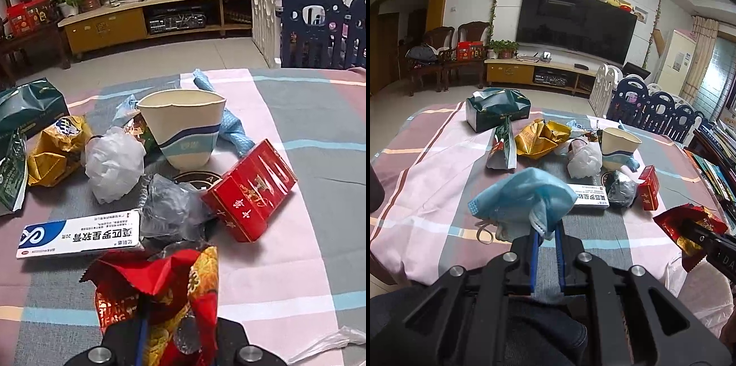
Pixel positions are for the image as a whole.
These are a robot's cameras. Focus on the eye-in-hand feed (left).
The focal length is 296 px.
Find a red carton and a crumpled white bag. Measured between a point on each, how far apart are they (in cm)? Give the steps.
Red carton: at (250, 191), depth: about 26.5 cm
Crumpled white bag: at (116, 165), depth: about 28.9 cm
Gap across the image: about 13.2 cm
Depth gap = 28.9 - 26.5 = 2.4 cm
Distance = sqrt(gap across the image^2 + depth gap^2) = sqrt(13.2^2 + 2.4^2) = 13.4 cm
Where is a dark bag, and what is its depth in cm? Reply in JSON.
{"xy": [169, 205], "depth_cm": 25.7}
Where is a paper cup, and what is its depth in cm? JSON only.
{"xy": [183, 129], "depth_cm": 31.1}
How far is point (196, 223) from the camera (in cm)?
26.5
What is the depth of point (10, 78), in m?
2.04
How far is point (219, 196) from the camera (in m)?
0.24
